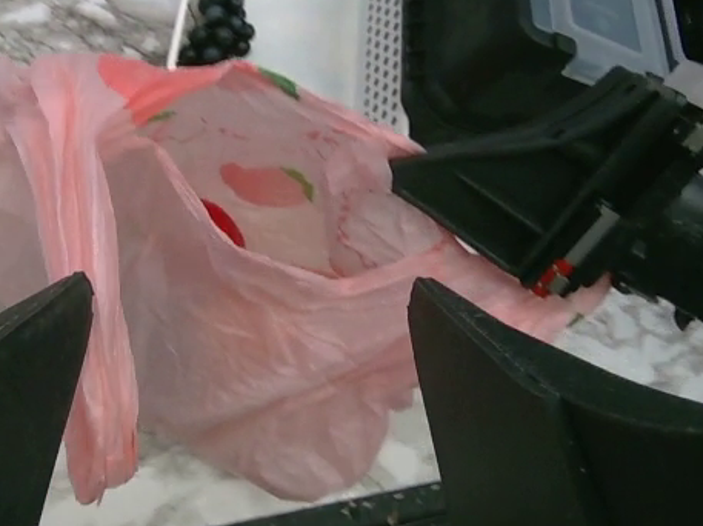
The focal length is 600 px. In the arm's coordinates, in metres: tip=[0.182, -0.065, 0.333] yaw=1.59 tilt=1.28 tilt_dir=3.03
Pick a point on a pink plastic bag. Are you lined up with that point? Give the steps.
Pink plastic bag: at (63, 165)
Where the gripper would land if lowered straight down: (88, 399)
Gap right in the picture ~ -0.045 m
Gap up in the picture ~ 0.049 m
Picture right, in the arm's axes = (cos(yaw), sin(yaw)) = (cos(1.59), sin(1.59)) = (-0.019, 1.000)
Picture up, in the arm's axes = (-sin(yaw), cos(yaw)) = (-1.000, -0.019)
Move = gap right * picture right + gap up * picture up = -0.045 * (-0.019, 1.000) + 0.049 * (-1.000, -0.019) = (-0.048, -0.046) m
New position = tip + move = (0.182, -0.065) + (-0.048, -0.046) = (0.134, -0.111) m
Distance to move = sqrt((-0.048)**2 + (-0.046)**2) = 0.066 m
Lined up (within 0.02 m)? 0.066 >= 0.02, so no
